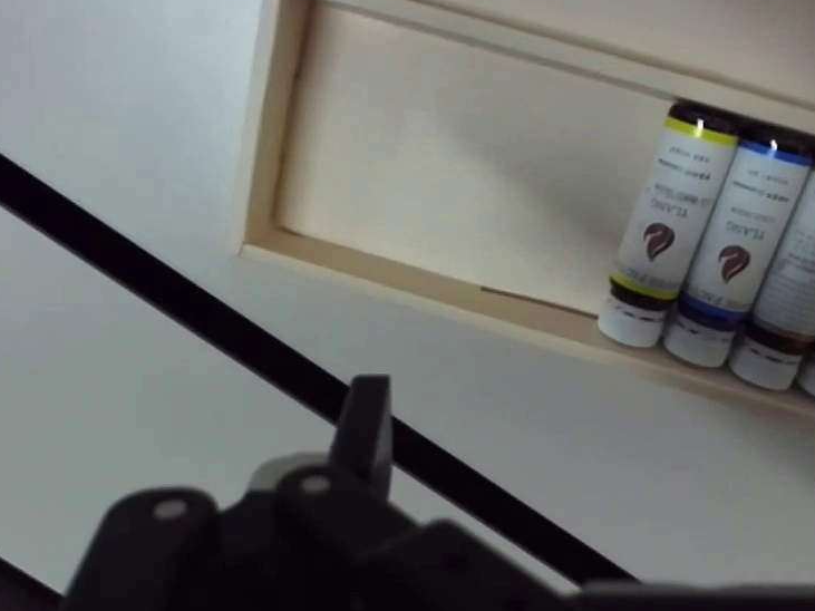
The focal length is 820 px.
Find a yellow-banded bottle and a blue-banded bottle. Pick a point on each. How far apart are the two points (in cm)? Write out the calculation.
Yellow-banded bottle: pixel (670, 213), depth ≈ 26.1 cm
Blue-banded bottle: pixel (738, 229), depth ≈ 26.1 cm
Difference in the image plane ≈ 2.2 cm
Depth difference = 26.1 - 26.1 = 0.0 cm
Total distance = √(difference in the image plane² + depth difference²) = √(2.2² + 0.0²) = 2.2 cm
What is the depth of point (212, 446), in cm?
34.3
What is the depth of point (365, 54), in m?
0.278
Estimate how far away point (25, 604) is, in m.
0.388
